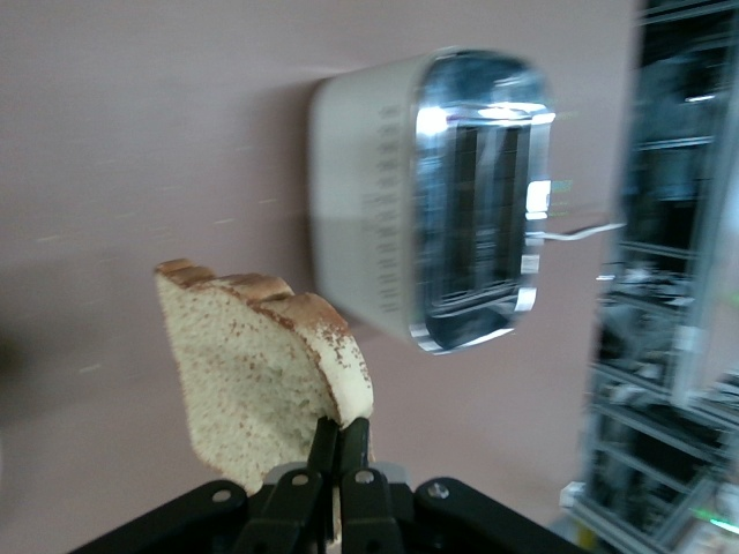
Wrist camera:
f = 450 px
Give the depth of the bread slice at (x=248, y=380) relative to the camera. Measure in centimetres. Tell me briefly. From where the picture was taken, the bread slice at (x=248, y=380) is about 18.1 cm away.
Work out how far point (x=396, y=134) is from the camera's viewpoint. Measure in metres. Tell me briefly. Point (x=396, y=134) has a depth from the camera of 0.331 m.
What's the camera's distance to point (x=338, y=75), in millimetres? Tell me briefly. From where the picture was taken, point (x=338, y=75) is about 456 mm away.
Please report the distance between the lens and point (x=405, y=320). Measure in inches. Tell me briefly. From where the picture was taken, point (x=405, y=320) is about 14.4 in away.
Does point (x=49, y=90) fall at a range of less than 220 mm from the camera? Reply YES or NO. NO
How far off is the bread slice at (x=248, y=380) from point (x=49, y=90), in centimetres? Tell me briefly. The vector from point (x=49, y=90) to the bread slice at (x=248, y=380) has a length of 30.0 cm.
